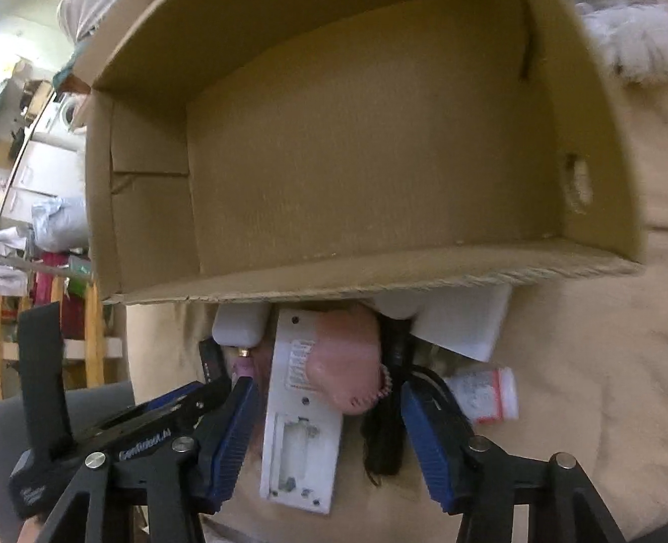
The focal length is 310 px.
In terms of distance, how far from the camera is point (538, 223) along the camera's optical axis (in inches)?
5.33

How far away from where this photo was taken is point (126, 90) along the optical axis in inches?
7.26

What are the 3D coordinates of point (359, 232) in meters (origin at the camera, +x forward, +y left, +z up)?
(0.184, -0.015, 0.023)

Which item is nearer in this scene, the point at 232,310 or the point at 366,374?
the point at 366,374

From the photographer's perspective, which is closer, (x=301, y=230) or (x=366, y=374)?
(x=366, y=374)

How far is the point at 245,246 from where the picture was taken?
0.23 meters

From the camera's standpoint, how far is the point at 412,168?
0.17 m

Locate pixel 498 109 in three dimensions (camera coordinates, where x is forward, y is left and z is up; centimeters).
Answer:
(13.8, -9.0, 9.3)

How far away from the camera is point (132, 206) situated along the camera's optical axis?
204 mm

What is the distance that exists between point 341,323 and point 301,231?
0.08 metres

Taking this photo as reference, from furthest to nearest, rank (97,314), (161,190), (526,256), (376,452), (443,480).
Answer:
(97,314) → (161,190) → (376,452) → (526,256) → (443,480)

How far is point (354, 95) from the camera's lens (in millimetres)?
176

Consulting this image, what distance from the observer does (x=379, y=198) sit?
0.581 ft

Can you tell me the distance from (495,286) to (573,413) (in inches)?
3.07

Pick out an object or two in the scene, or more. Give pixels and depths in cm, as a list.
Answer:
- empty cardboard box [369,148]: 17.7 cm
- white flat case [301,430]: 15.5 cm

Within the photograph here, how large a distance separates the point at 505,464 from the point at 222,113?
283mm

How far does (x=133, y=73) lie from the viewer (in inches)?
6.58

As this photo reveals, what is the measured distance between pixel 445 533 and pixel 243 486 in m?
0.15
